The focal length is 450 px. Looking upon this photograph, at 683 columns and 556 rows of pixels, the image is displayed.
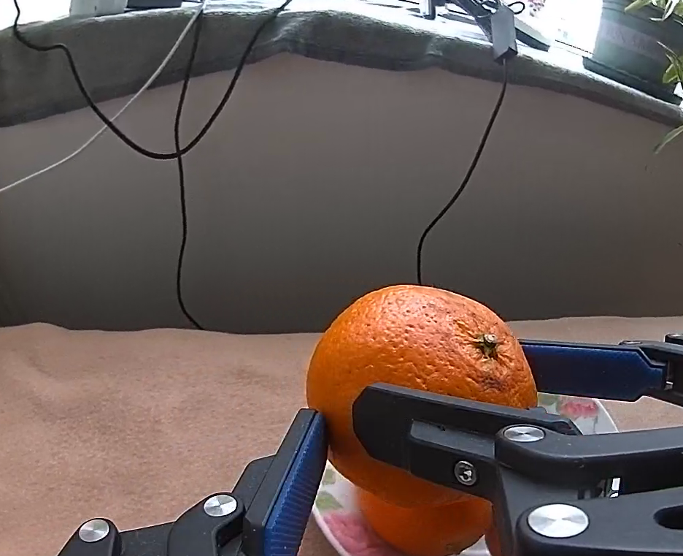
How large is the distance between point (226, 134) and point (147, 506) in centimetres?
27.6

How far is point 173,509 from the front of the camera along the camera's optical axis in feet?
0.625

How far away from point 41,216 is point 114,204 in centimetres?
8.7

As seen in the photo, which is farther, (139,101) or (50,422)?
(139,101)

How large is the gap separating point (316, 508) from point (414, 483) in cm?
8.0

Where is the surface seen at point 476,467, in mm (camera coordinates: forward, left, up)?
(71, -23, -33)

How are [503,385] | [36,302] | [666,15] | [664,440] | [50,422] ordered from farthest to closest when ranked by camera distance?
[36,302] > [666,15] > [50,422] > [503,385] > [664,440]

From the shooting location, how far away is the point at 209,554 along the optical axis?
0.064 meters

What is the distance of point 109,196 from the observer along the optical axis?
36.1 centimetres

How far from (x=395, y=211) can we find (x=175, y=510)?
1.022 feet

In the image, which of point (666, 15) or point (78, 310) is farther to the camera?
point (78, 310)

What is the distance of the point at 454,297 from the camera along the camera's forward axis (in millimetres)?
134

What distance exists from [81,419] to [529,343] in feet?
0.789

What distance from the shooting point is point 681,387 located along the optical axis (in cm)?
10.6

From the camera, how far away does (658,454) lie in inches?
1.95

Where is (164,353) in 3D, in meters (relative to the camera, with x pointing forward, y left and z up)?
(0.271, 0.116, -0.046)

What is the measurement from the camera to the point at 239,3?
1.080 ft

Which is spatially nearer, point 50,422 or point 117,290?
point 50,422

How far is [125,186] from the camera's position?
35.8 centimetres

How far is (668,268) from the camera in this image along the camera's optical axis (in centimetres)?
52.6

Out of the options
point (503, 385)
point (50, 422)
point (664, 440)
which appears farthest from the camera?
point (50, 422)

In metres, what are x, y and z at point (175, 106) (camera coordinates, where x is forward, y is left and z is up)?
(0.328, 0.139, 0.137)

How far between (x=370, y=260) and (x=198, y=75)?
0.773 ft
